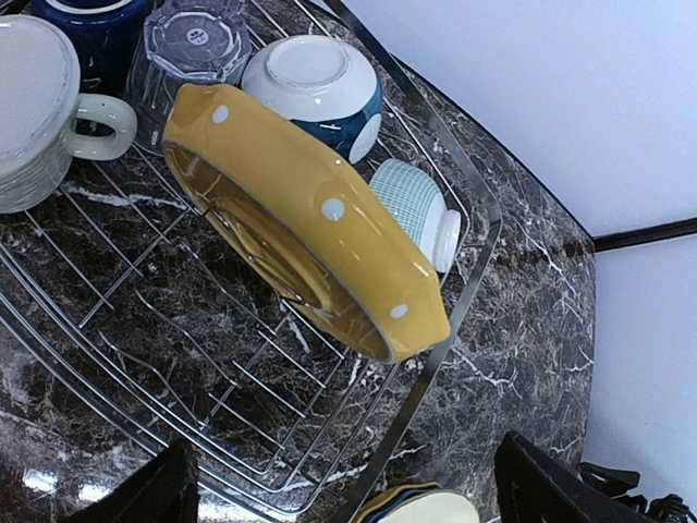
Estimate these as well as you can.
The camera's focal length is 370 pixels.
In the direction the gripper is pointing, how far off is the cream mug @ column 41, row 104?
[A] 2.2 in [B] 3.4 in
B
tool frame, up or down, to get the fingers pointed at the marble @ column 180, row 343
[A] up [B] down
B
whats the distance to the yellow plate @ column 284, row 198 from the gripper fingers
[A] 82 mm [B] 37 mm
A
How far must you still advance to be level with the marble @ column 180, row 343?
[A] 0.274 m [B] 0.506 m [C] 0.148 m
C
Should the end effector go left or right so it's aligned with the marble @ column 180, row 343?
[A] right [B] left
B
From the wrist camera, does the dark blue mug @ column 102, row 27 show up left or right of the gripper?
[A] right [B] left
B
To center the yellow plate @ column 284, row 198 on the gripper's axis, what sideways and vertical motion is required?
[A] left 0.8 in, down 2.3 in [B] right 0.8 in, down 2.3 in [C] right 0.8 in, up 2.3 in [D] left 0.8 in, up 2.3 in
D
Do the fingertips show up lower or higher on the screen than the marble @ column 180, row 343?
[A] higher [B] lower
B
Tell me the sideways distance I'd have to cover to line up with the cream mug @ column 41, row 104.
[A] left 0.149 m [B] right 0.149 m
A
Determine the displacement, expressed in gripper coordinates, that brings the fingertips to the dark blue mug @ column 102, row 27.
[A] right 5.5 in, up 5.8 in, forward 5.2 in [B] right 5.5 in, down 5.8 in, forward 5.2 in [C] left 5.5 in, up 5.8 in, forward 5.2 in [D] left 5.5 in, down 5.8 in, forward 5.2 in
C
